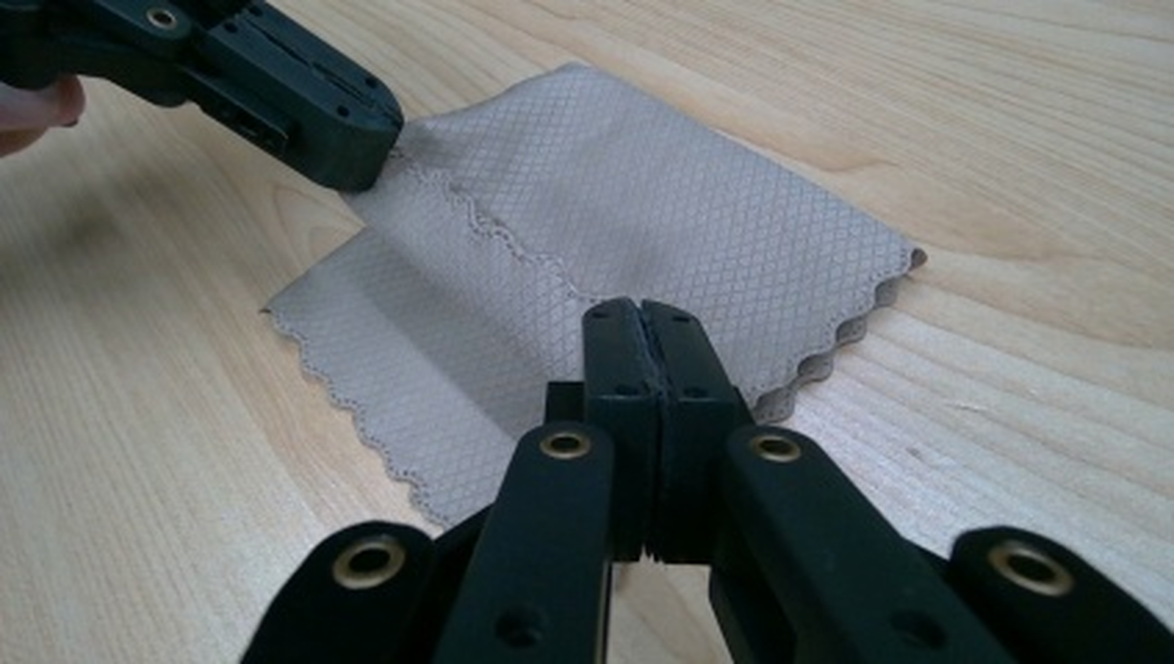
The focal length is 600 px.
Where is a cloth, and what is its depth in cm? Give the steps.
Position in the image: (560, 200)
Endpoints: (416, 503), (712, 133)
Size in the image = sqrt((712 - 416)**2 + (503 - 133)**2) = 474 px
Physical size ~ 12.7 cm
Distance from the camera = focal length * physical size / size in the image = 600 * 12.7 / 474 = 16.1 cm
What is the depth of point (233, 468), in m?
0.15
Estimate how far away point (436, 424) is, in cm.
14.9
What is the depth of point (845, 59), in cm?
19.8
